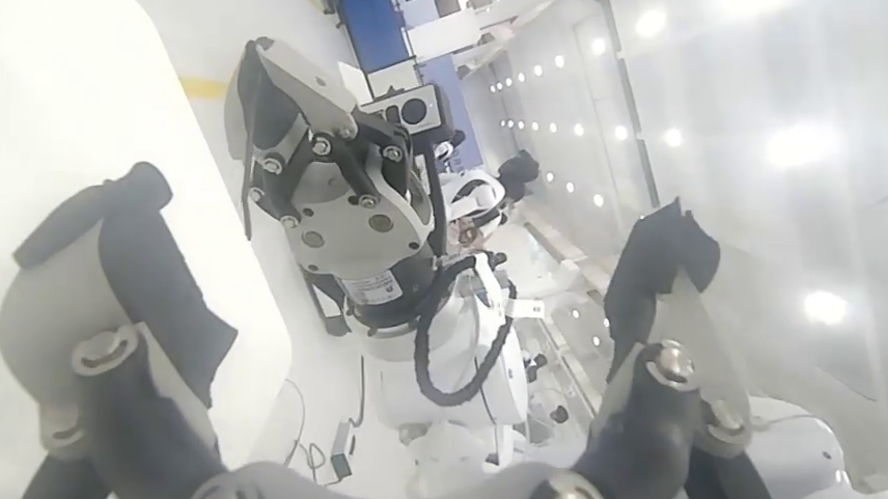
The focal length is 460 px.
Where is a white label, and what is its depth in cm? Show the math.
Position in the image: (366, 292)
Edges: (348, 294), (398, 284)
Span in pixels = √((398 - 348)² + (294 - 284)²) = 51 px
True span ≈ 2.8 cm
Distance = focal length × true span / span in pixels = 460 × 2.8 / 51 = 25.3 cm
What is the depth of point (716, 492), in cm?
7.7
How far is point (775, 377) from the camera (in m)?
5.000
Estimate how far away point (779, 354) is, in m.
4.898
